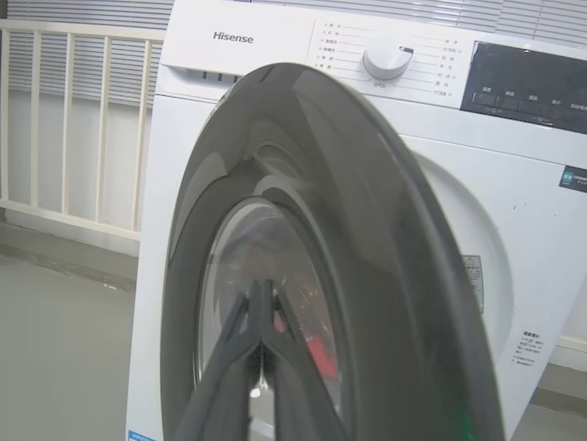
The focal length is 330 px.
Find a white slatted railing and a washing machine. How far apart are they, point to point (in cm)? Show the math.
White slatted railing: at (76, 31), depth ≈ 98.9 cm
Washing machine: at (538, 184), depth ≈ 37.9 cm
Gap across the image ≈ 107.1 cm
Depth gap = 98.9 - 37.9 = 61.0 cm
Distance = sqrt(gap across the image^2 + depth gap^2) = sqrt(107.1^2 + 61.0^2) = 123.3 cm
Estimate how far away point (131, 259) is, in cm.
123.7
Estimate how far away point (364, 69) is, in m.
0.41
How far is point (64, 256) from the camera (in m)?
1.16
